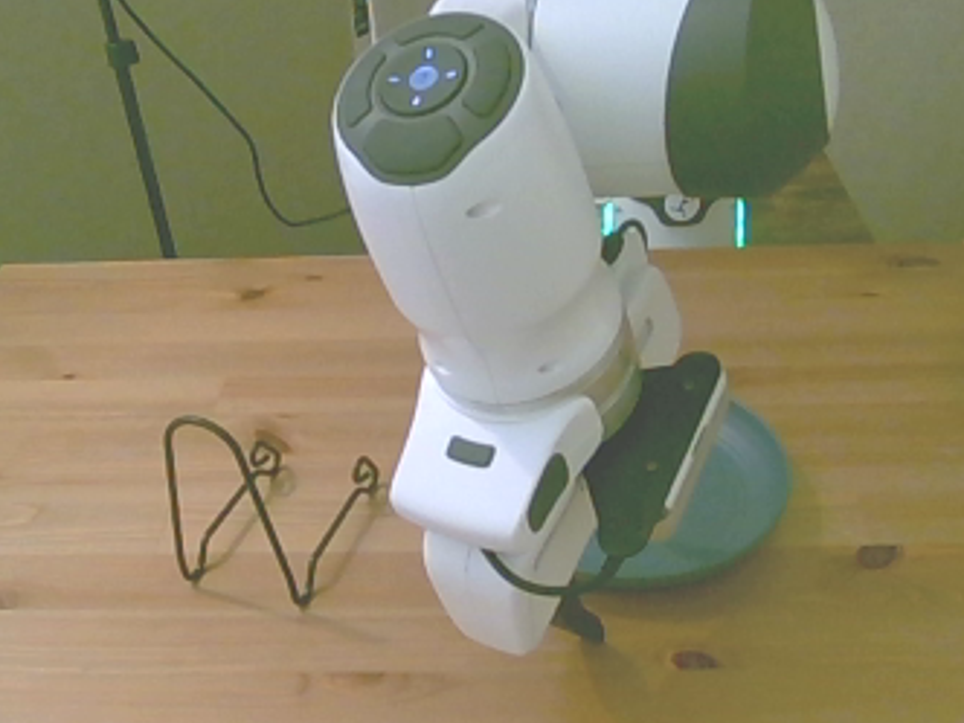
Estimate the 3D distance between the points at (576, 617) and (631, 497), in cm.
10.5
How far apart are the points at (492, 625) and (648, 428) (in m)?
0.160
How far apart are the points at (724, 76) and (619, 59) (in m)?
0.041
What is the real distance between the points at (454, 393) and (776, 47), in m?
0.184
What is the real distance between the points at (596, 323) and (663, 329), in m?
0.136
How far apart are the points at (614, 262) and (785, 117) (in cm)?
14.1
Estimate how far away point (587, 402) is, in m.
0.467
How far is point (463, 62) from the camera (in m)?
0.388
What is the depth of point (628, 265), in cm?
55.3
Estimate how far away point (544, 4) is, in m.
0.453
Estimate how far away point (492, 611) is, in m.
0.487
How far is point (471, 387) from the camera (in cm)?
45.6
